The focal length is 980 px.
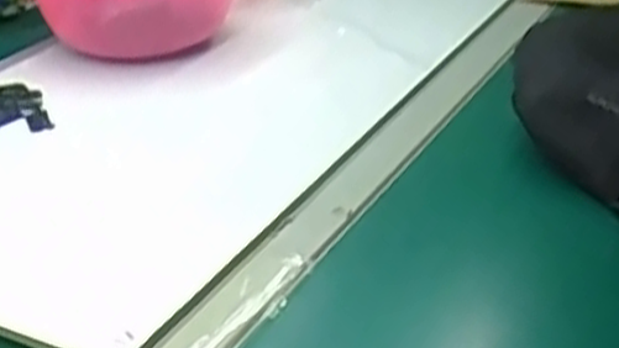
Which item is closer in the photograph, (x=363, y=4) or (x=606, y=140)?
(x=606, y=140)

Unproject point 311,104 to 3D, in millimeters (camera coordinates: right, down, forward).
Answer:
(2, -59, 823)

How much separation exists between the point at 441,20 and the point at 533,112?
0.696ft

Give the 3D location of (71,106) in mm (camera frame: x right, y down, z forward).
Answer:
(-183, -52, 748)

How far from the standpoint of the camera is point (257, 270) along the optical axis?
0.54 m

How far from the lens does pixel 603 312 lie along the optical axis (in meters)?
0.61

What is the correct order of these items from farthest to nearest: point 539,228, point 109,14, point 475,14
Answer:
point 475,14 → point 109,14 → point 539,228

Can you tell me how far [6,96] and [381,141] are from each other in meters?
0.29

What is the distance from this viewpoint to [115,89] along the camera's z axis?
0.80 metres

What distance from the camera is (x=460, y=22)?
83.7 cm

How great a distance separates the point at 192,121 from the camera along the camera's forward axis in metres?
0.80

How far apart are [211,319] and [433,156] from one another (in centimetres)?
19.3

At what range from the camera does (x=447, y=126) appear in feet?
2.06

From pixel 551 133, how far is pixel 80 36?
1.240ft

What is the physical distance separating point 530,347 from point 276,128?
11.57 inches

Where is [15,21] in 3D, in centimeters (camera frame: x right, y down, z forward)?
(-27.0, -14.0, 89.3)

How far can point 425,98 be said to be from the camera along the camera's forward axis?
76.3 cm

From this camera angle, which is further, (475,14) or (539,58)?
(475,14)

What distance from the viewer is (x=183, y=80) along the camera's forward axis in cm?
82.8

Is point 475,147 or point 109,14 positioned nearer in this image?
point 475,147

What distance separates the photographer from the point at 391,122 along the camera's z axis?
79.5cm

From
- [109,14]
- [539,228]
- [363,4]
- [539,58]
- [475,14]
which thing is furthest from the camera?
[363,4]
